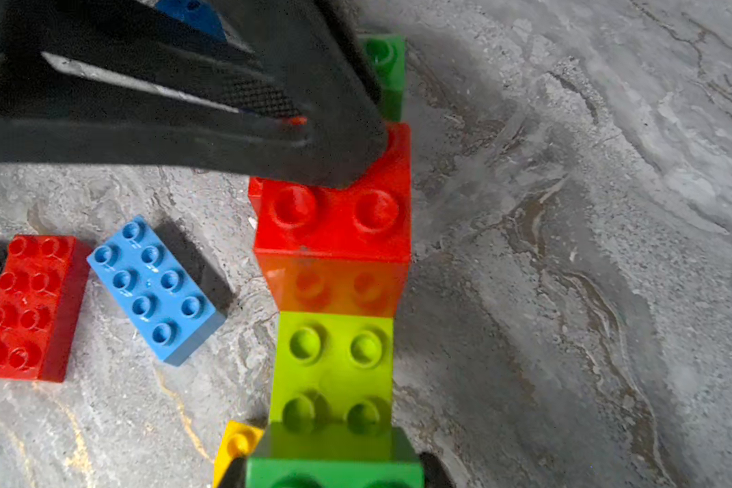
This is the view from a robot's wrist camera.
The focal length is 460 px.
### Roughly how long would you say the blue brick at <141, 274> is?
6.6cm.

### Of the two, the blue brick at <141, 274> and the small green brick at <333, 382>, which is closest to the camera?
The small green brick.

